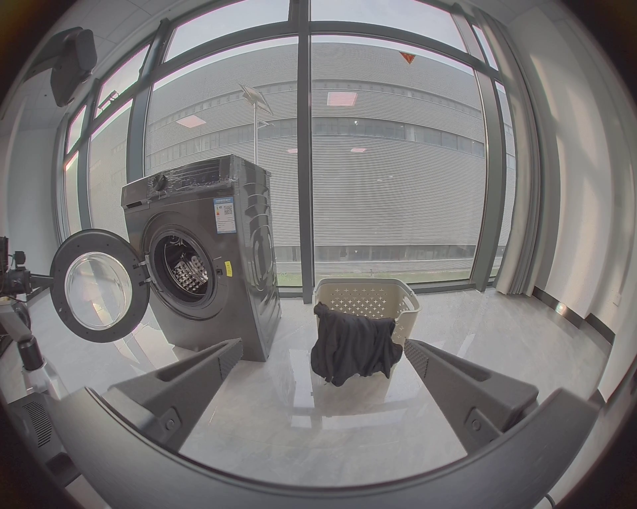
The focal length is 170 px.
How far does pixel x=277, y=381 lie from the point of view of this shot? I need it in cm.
60.8 centimetres
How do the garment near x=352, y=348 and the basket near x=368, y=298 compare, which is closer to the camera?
the garment
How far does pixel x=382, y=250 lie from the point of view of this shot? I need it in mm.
1192 millimetres
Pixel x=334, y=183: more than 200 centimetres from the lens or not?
no
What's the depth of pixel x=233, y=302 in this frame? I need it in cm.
57.7 centimetres
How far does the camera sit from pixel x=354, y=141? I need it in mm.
950 millimetres
